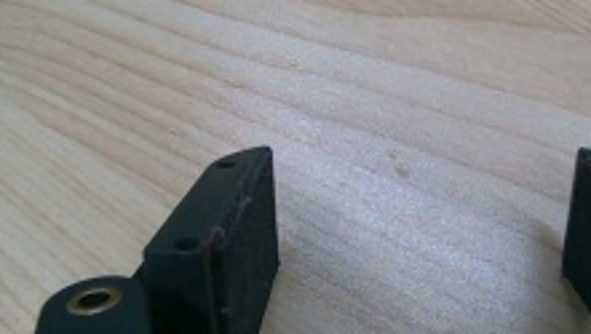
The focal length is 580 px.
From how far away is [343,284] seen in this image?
4.42 inches

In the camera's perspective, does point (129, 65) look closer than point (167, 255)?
No

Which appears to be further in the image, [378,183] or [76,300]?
[378,183]

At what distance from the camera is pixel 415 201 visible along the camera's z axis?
0.119 metres

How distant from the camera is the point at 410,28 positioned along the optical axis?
0.141 metres

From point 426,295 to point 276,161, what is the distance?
0.043 m

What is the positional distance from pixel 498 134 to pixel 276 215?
51 millimetres

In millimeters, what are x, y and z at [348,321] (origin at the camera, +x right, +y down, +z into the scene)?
(10, 29, 109)

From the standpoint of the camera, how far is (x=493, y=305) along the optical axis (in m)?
0.106

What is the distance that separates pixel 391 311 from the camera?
0.356 feet

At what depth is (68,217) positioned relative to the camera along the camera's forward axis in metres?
0.127

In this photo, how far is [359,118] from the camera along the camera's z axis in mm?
130

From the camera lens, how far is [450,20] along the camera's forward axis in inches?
5.55

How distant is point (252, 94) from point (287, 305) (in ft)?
0.166

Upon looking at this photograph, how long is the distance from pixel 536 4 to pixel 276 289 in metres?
0.095

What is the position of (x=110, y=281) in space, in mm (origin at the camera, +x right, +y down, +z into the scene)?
(-21, 13, 71)

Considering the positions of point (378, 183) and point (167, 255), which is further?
point (378, 183)

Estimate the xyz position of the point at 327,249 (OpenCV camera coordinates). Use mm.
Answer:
(7, 17, 116)

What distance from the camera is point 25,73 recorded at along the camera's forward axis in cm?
14.8

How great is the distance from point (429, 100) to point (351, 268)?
44 mm
